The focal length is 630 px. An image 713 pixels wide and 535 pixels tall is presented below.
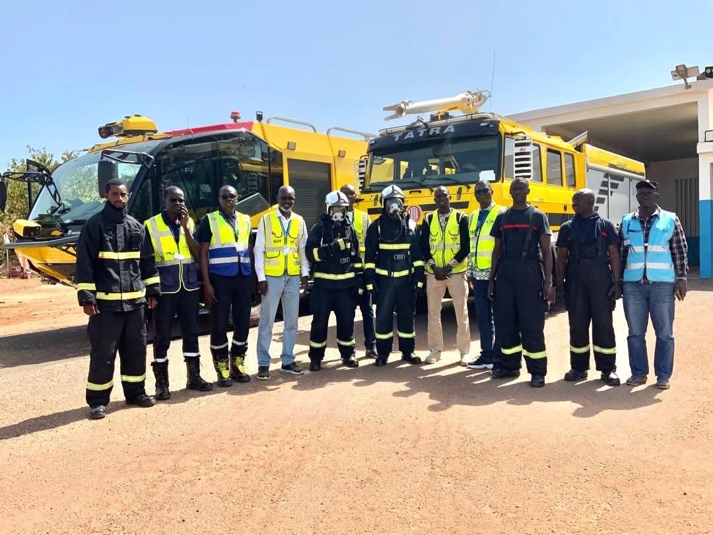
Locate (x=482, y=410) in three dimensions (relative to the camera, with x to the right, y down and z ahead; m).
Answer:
(1.01, 1.15, 5.07)

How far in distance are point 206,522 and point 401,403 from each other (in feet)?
7.50

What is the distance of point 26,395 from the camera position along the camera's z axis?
595 centimetres

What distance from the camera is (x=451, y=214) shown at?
676 centimetres

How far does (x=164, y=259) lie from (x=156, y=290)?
0.31 m

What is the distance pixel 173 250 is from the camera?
566cm

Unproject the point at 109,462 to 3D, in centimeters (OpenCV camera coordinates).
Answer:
(-163, 129, 416)

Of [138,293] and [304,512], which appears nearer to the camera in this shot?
[304,512]

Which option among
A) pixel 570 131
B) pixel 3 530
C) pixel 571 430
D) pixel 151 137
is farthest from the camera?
pixel 570 131

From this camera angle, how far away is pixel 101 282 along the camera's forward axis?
16.7 feet

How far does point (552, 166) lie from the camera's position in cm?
933

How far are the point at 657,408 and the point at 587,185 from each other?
6025 mm

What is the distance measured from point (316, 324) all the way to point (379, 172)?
3.28m

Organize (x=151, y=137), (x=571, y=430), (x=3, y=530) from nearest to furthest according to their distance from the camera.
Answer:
(x=3, y=530) → (x=571, y=430) → (x=151, y=137)

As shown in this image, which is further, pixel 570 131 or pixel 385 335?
pixel 570 131

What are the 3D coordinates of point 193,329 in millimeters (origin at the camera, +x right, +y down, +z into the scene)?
(-1501, 573, 5801)

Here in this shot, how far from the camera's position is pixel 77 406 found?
5523 millimetres

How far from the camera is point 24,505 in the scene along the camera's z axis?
361 cm

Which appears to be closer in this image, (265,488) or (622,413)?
(265,488)

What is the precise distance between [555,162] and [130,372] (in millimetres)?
6829

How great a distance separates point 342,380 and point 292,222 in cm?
166

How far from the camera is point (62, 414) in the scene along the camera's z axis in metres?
5.30

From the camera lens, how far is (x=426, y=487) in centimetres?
366
